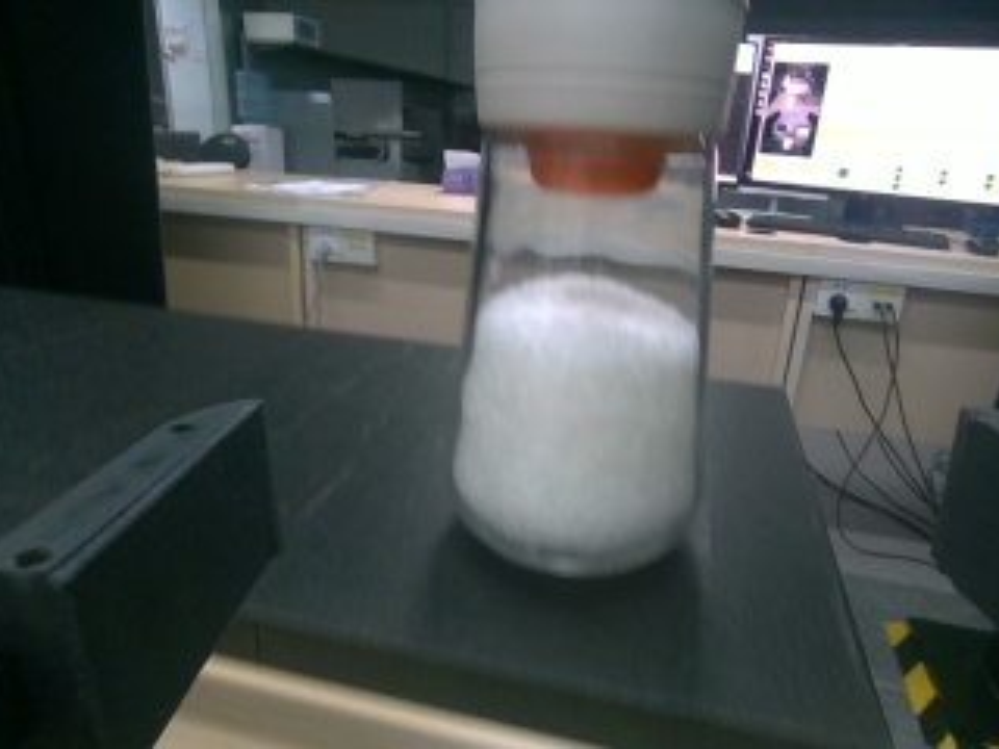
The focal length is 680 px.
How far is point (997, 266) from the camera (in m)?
1.34
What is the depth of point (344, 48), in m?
5.14
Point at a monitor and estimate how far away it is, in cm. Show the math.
Pixel: (888, 117)
Edge pixels: (889, 194), (896, 45)
Apparent size = sqrt((896 - 889)^2 + (194 - 45)^2) = 149 px
Physical size ≈ 33.1 cm
Distance from the camera = focal length * physical size / apparent size = 680 * 33.1 / 149 = 151.1 cm
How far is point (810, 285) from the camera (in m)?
1.41
